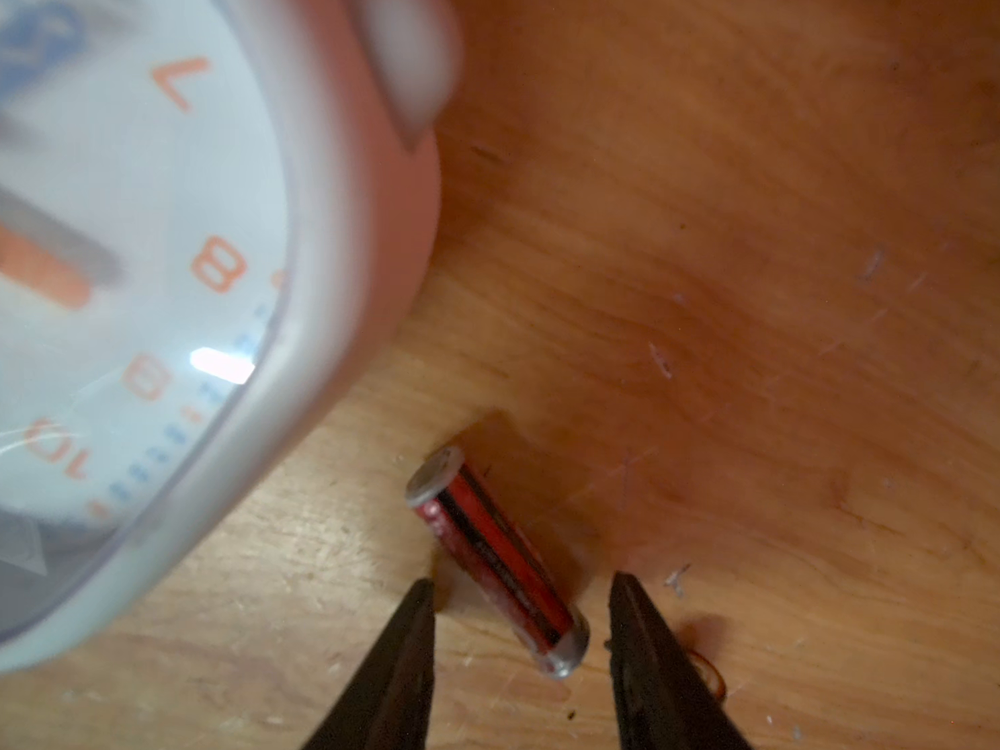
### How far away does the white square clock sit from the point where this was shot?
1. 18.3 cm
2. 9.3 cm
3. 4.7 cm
3

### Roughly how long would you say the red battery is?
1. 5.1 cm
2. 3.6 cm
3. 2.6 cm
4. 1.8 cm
1

